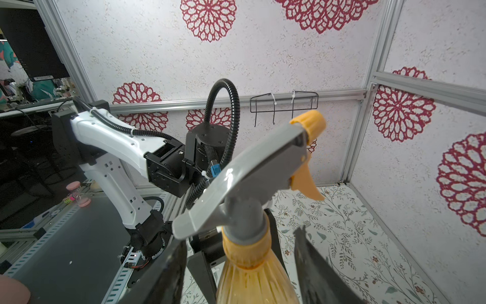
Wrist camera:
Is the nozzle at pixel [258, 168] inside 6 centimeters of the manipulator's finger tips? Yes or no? yes
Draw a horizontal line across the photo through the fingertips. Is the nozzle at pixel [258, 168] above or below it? above
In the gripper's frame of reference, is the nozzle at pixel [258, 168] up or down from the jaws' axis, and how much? up by 4.2 centimeters
